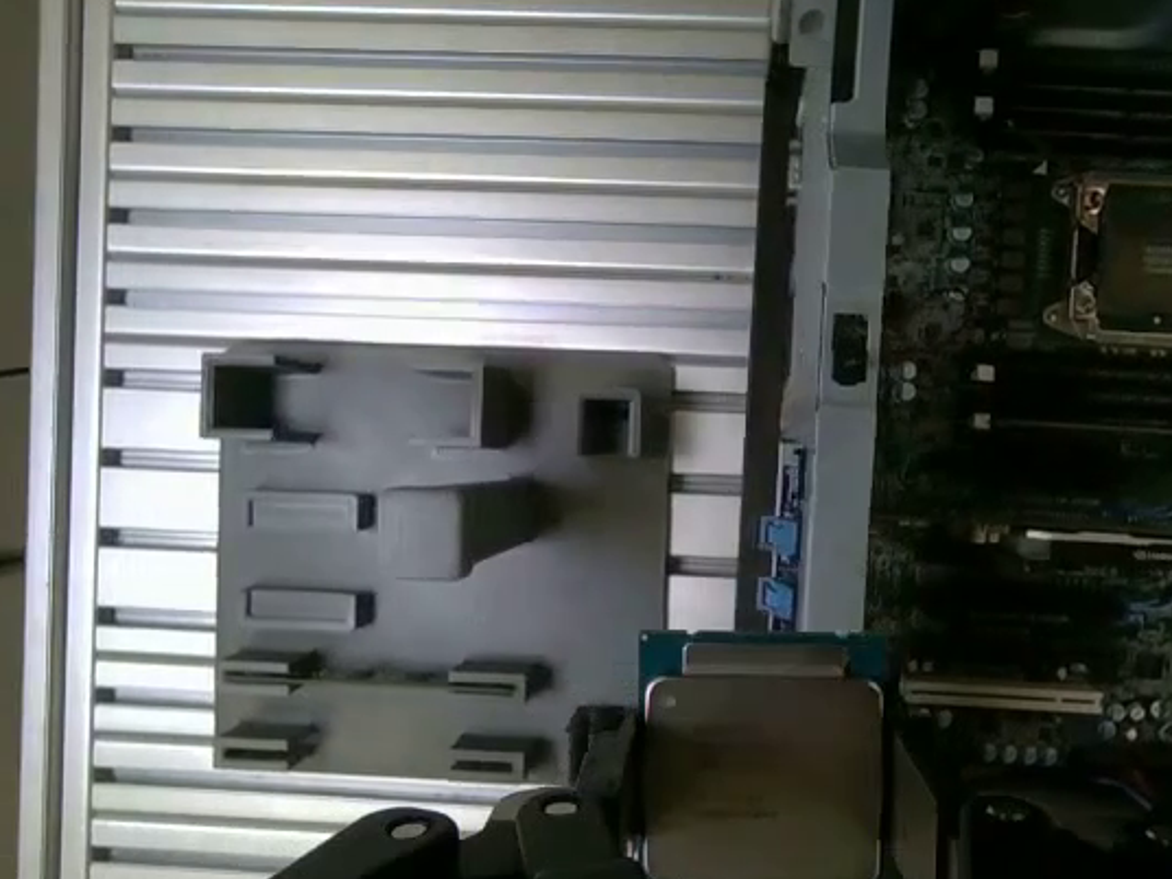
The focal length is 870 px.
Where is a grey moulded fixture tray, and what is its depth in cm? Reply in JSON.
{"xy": [442, 538], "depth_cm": 27.4}
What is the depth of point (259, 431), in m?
0.378
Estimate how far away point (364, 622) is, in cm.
41.4
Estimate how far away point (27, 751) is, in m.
0.430
